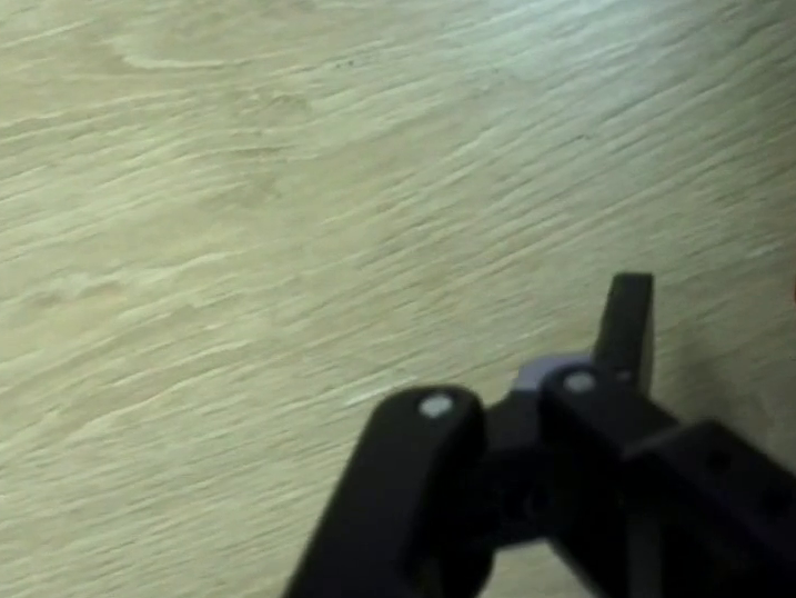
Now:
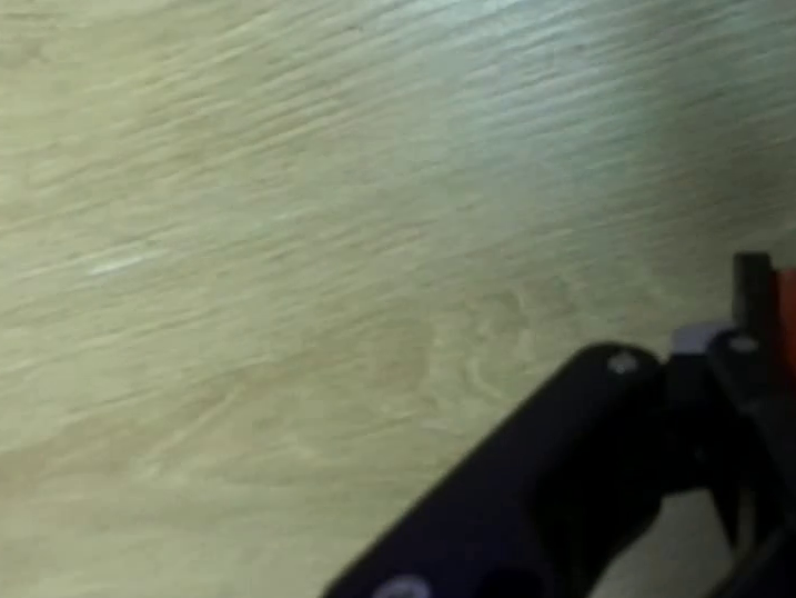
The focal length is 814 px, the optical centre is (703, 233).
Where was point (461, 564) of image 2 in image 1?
on the gripper
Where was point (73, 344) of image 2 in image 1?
[335, 470]
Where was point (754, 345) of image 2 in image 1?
on the gripper
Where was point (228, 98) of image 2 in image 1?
[461, 220]
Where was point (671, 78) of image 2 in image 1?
out of view
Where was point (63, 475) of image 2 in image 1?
hidden
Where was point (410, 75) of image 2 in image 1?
[642, 182]
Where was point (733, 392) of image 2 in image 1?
on the gripper
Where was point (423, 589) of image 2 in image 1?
on the gripper
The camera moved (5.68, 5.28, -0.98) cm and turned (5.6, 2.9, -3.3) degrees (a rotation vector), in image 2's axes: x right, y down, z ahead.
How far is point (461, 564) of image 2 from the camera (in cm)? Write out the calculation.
In image 1: it moves with the camera, so can't triangulate
Depth by eye ≈ 8.2 cm
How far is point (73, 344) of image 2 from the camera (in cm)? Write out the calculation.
In image 1: (335, 470)
Lens distortion: small
Without the rotation = (335, 470) rotated by (-5.6, -2.9, 3.3) degrees = (254, 542)
Parallax in y = 542 - 344 = 198 px
Pixels from centre = 542 - 233 = 309 px
Depth = (focal length · move down - pixels from centre · move ahead) / parallax = (814 · 5.28 - 309 · (-0.98)) / 198 = (4297.92 - (-302.82)) / 198 = 4600.74 / 198 = 23.2 cm
